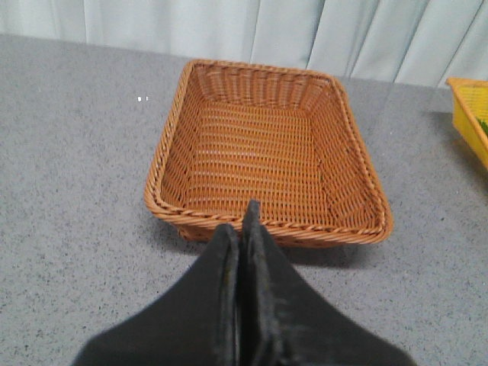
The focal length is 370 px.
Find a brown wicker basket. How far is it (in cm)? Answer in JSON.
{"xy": [267, 133], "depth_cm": 54.9}
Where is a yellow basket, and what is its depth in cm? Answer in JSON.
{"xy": [470, 93], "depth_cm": 63.2}
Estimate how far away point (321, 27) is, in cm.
69.9
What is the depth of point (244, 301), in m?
0.091
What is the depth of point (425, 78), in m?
0.777
